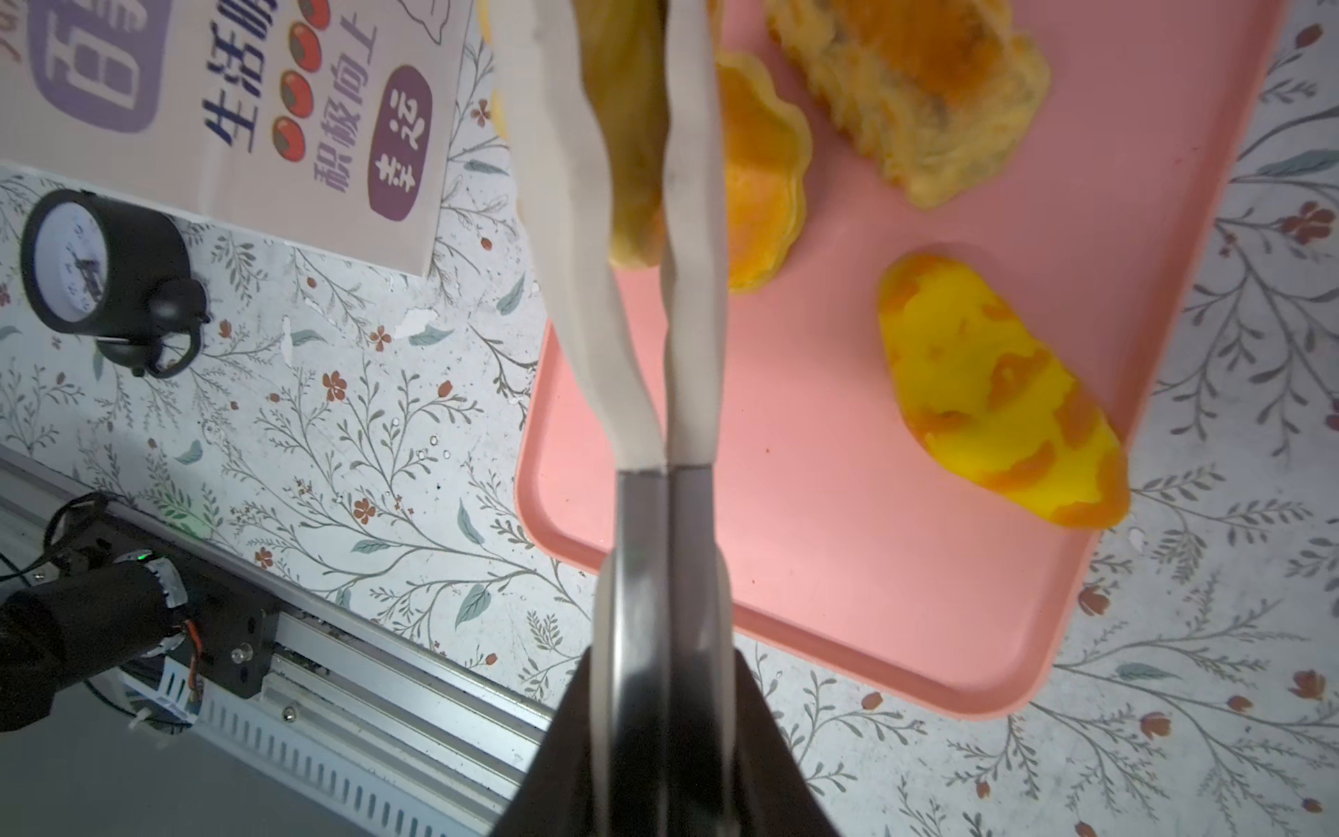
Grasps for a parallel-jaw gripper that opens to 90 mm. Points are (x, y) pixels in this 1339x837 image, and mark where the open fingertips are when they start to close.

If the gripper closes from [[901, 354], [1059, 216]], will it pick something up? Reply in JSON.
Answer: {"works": false, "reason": "finger_hits_object"}

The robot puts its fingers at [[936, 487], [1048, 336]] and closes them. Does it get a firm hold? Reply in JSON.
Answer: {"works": true}

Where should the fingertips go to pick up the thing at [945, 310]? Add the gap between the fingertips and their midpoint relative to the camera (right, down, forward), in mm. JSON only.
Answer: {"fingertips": [[893, 458], [1053, 333]], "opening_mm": 80, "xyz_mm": [135, -4, 207]}

